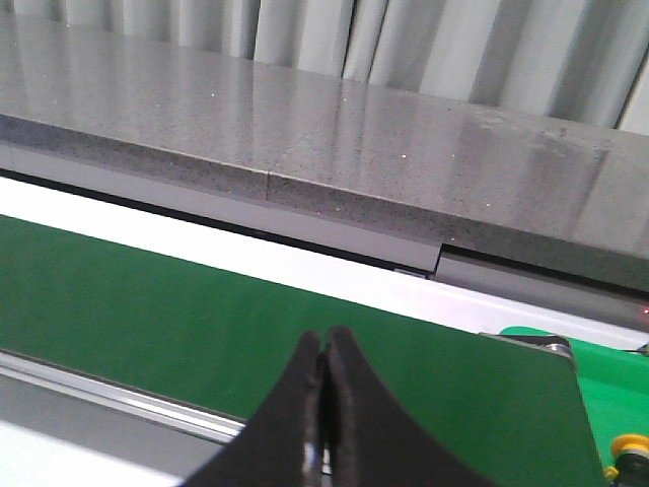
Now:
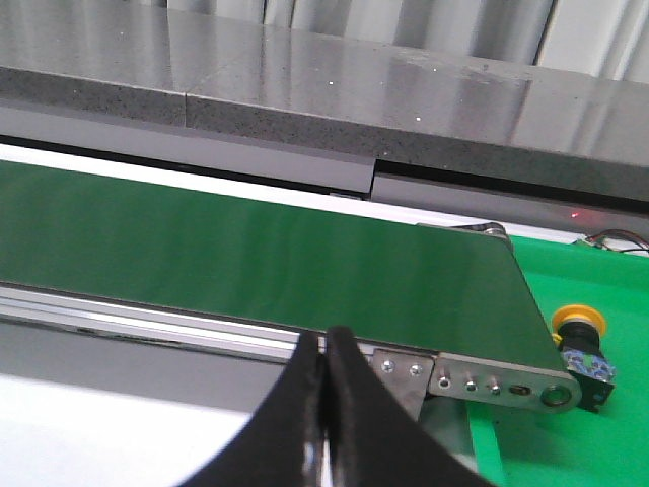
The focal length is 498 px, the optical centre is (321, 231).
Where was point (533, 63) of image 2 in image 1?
[617, 123]
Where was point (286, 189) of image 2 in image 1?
[353, 262]
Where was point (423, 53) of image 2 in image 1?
[498, 113]
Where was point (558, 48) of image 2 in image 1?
[642, 113]
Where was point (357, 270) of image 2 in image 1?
[417, 386]
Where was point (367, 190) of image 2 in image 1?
[432, 268]
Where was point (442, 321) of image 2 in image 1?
[497, 455]
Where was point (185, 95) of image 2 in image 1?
[267, 174]
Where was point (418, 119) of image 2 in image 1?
[487, 204]
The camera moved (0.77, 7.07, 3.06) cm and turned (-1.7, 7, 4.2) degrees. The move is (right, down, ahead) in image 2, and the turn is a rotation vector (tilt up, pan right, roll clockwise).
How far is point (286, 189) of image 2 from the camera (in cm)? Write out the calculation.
Same point in image 1: (353, 262)
Lens distortion: small
Without the rotation = (353, 262) rotated by (1.7, -7, -4.2) degrees = (294, 247)
Disparity in y = 247 - 189 = 58 px
Pixels from centre = 247 - 231 = 16 px
Depth = (focal length * move down - pixels from centre * move ahead) / disparity = (498 * 7.07 - 16 * 3.06) / 58 = (3520.86 - 48.96) / 58 = 3471.9 / 58 = 59.9 cm
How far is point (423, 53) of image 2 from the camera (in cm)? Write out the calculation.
Same point in image 1: (498, 113)
Lens distortion: small
Without the rotation = (498, 113) rotated by (1.7, -7, -4.2) degrees = (424, 91)
Disparity in y = 91 - 53 = 38 px
Pixels from centre = 91 - 231 = -140 px
Depth = (focal length * move down - pixels from centre * move ahead) / disparity = (498 * 7.07 - (-140) * 3.06) / 38 = (3520.86 - (-428.4)) / 38 = 3949.26 / 38 = 103.9 cm
